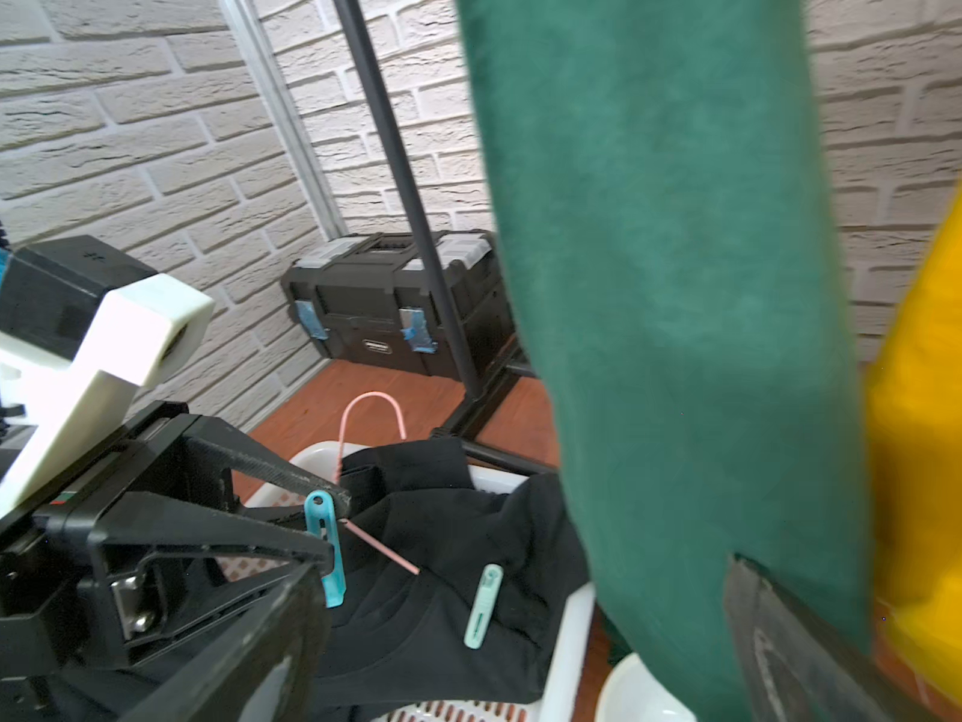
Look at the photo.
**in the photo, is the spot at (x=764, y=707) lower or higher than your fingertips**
In the photo, the spot at (x=764, y=707) appears lower than the fingertips.

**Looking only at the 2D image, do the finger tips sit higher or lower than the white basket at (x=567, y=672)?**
In the 2D image, the finger tips appear higher than the white basket at (x=567, y=672).

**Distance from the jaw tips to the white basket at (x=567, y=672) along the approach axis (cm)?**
9.9cm along the approach axis.

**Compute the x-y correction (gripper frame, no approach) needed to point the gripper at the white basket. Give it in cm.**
Just 2.6cm to the right and 22.6cm down.

